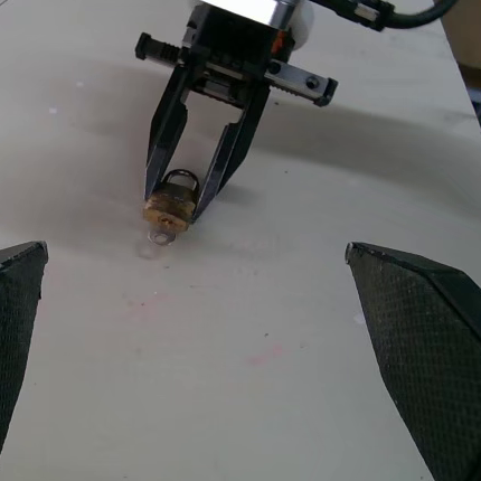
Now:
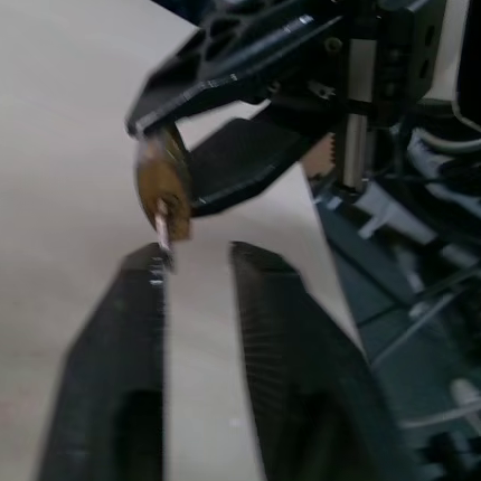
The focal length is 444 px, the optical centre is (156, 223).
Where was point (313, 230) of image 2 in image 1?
[464, 128]
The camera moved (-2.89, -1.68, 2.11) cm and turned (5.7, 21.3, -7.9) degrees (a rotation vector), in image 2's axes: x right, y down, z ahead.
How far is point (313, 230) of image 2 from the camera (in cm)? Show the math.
Same point in image 1: (464, 128)
Lens distortion: too large to triangulate
Depth by eye ≈ 34.6 cm
